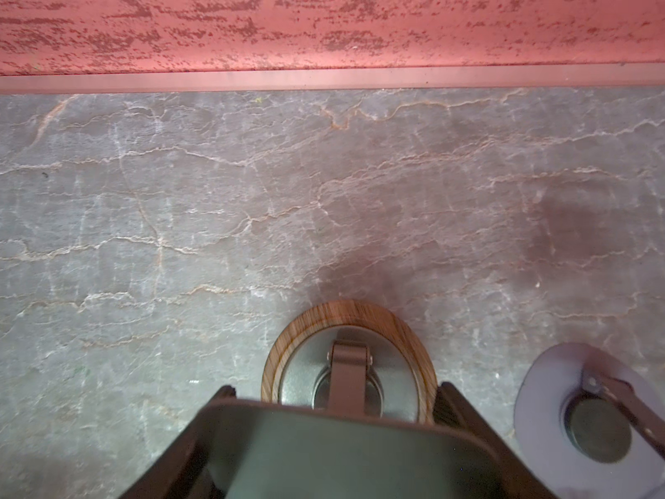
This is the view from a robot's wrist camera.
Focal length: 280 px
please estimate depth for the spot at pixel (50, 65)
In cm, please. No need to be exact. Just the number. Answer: 25
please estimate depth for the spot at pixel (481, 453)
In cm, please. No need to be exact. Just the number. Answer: 6
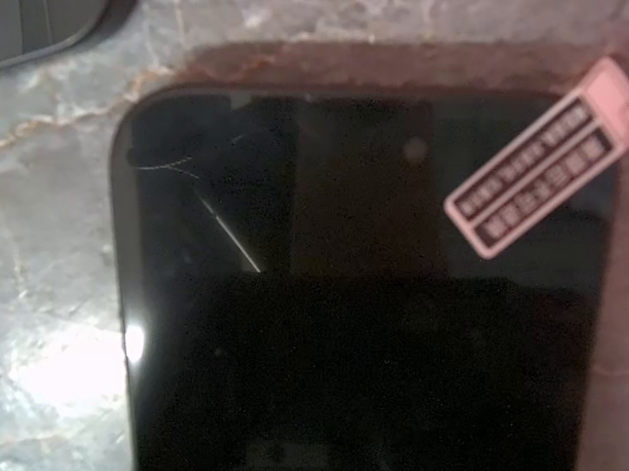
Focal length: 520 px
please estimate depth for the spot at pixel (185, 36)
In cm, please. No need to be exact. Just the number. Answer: 8
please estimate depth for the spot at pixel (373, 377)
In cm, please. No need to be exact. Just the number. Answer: 8
